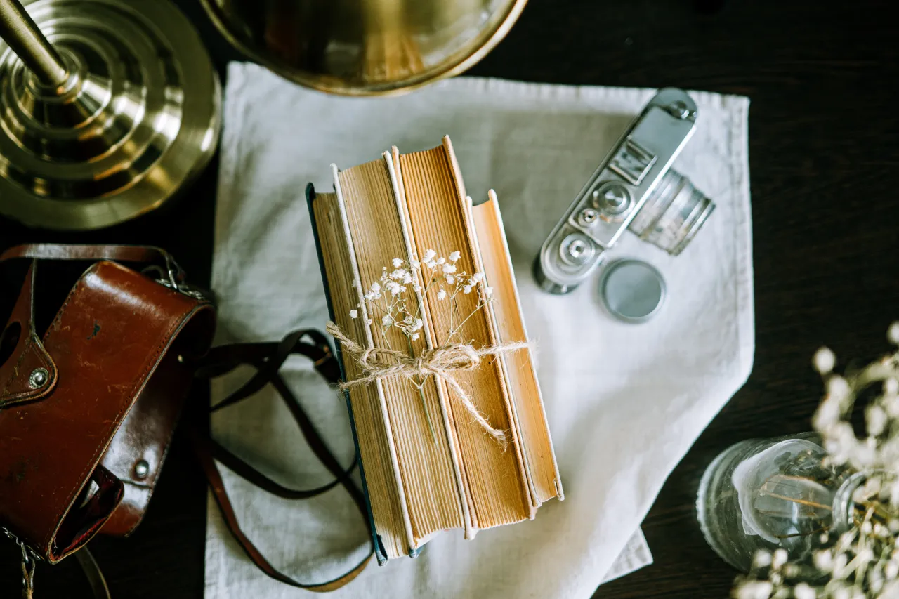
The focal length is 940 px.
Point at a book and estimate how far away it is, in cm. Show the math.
Location: (429, 410)
Opposite edges: (389, 151), (472, 536)
Size in pixels = √((472 - 389)² + (536 - 151)²) = 394 px
True size ≈ 20.7 cm
Depth = focal length · true size / size in pixels = 940 · 20.7 / 394 = 49.4 cm
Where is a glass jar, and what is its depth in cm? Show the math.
Location: (773, 498)
Opposite edges: (697, 516), (860, 477)
Size in pixels = √((860 - 697)² + (516 - 477)²) = 168 px
True size ≈ 9.9 cm
Depth = focal length · true size / size in pixels = 940 · 9.9 / 168 = 55.4 cm
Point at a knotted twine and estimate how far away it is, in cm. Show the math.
Location: (424, 369)
Opposite edges: (326, 329), (503, 432)
Size in pixels = √((503 - 326)² + (432 - 329)²) = 205 px
True size ≈ 10.4 cm
Depth = focal length · true size / size in pixels = 940 · 10.4 / 205 = 47.7 cm
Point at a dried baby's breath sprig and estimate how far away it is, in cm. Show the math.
Location: (407, 319)
Opposite edges: (395, 258), (503, 445)
Size in pixels = √((503 - 395)² + (445 - 258)²) = 216 px
True size ≈ 11.2 cm
Depth = focal length · true size / size in pixels = 940 · 11.2 / 216 = 48.7 cm
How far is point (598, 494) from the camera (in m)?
0.58
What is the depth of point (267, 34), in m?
0.32
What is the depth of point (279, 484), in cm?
59.2
